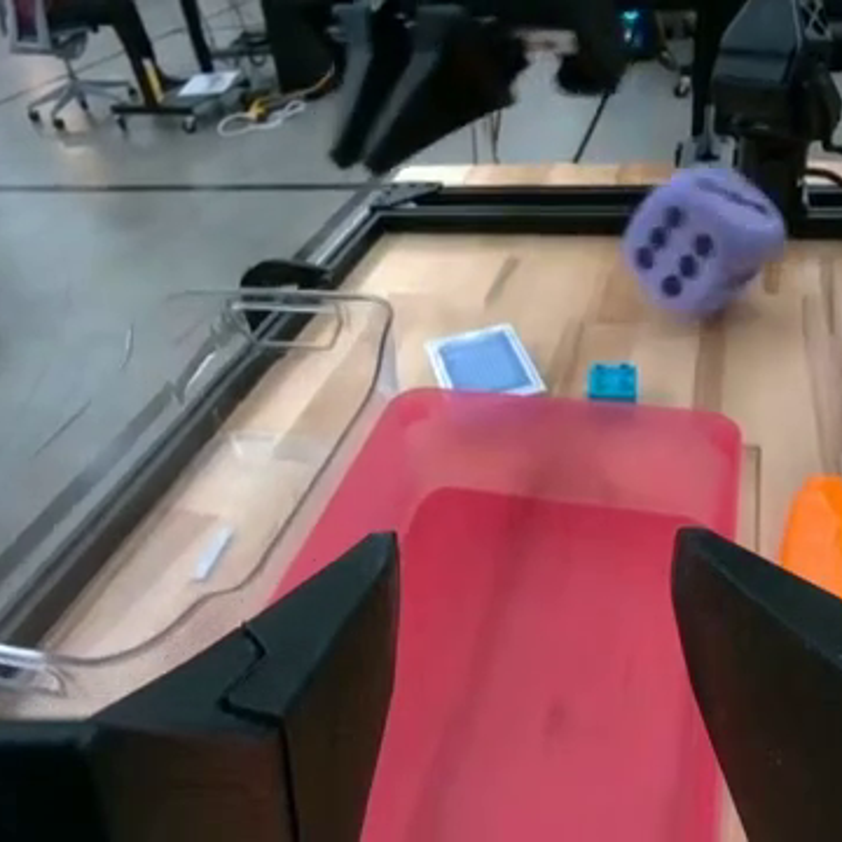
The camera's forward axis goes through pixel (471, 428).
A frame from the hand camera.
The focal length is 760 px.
Measured from the camera, what are the coordinates of the purple die along x right, y down, z forward? Please use inches.
Answer: (6.2, -5.2, 19.9)
